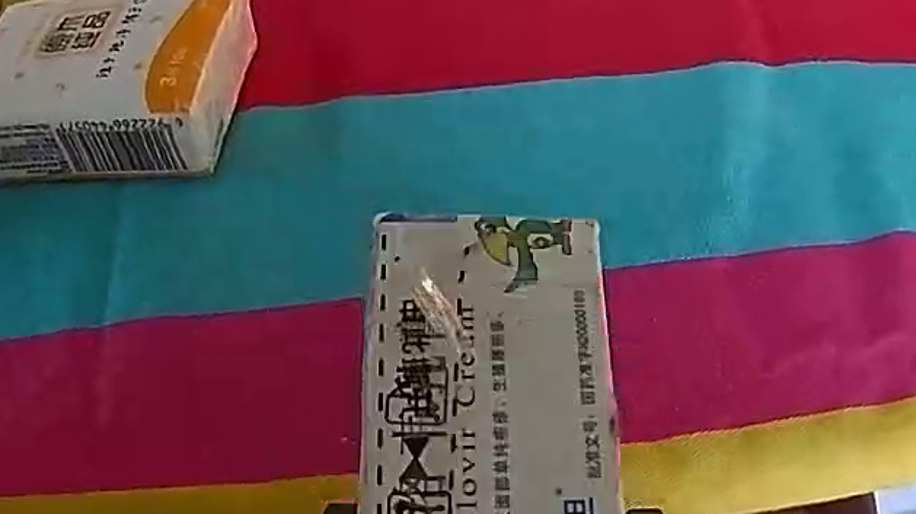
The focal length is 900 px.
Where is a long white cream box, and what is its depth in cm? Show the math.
Position in the image: (488, 479)
Edges: (361, 481), (619, 481)
Apparent span = 619 − 361 = 258 px
Physical span ≈ 3.1 cm
Distance = focal length × physical span ÷ apparent span = 900 × 3.1 ÷ 258 = 10.8 cm
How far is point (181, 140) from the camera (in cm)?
19.2
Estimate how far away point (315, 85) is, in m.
0.226
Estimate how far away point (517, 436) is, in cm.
10.8
